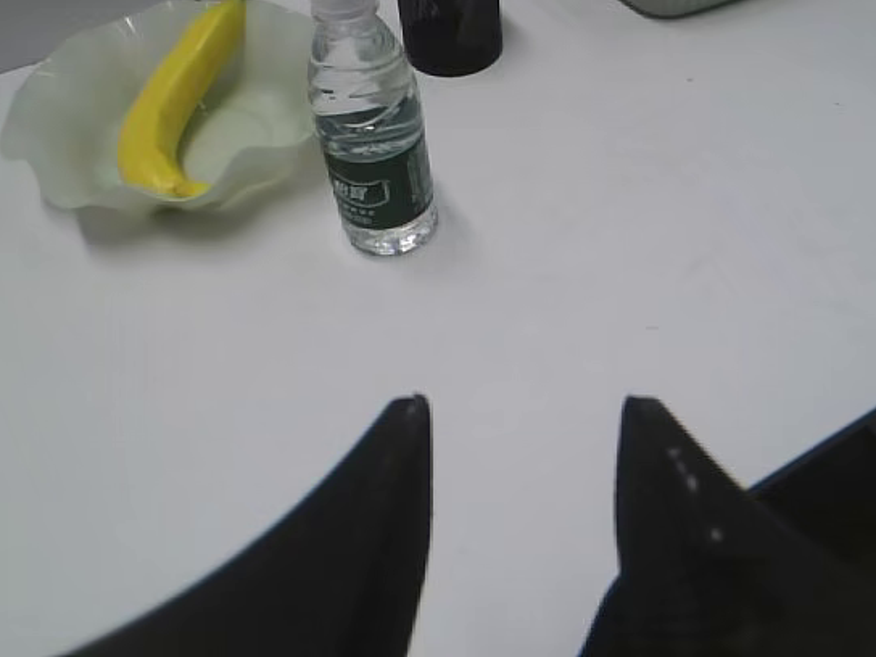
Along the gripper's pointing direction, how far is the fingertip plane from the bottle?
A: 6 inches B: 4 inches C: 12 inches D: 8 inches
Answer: C
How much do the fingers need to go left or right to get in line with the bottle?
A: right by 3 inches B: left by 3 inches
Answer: B
